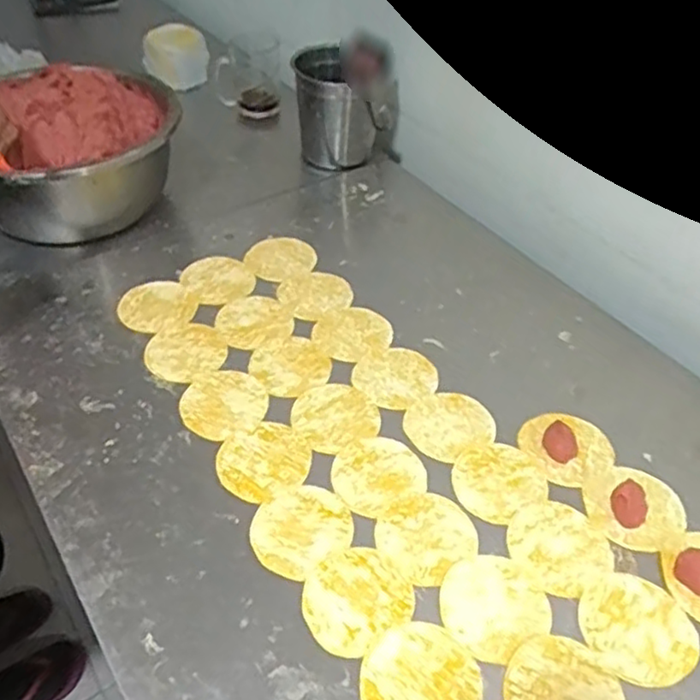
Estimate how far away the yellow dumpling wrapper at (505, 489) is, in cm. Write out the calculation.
Opposite edges: (451, 484), (548, 484)
True span: about 8.6 cm
Span in the image = 548 - 451 = 97 px
Focal length: about 680 px
Depth = focal length * true span / span in the image = 680 * 8.6 / 97 = 60.3 cm
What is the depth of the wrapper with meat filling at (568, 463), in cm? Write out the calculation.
Opposite edges: (524, 423), (581, 488)
True span: about 8.0 cm
Span in the image = sqrt((581 - 524)^2 + (488 - 423)^2) = 86 px
Depth = focal length * true span / span in the image = 680 * 8.0 / 86 = 63.3 cm
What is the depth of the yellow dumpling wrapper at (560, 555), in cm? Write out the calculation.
Opposite edges: (522, 507), (590, 583)
True span: about 8.4 cm
Span in the image = sqrt((590 - 522)^2 + (583 - 507)^2) = 102 px
Depth = focal length * true span / span in the image = 680 * 8.4 / 102 = 56.0 cm
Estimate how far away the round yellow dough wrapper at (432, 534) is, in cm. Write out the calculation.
Opposite edges: (380, 513), (441, 584)
True span: about 7.7 cm
Span in the image = sqrt((441 - 380)^2 + (584 - 513)^2) = 94 px
Depth = focal length * true span / span in the image = 680 * 7.7 / 94 = 55.7 cm
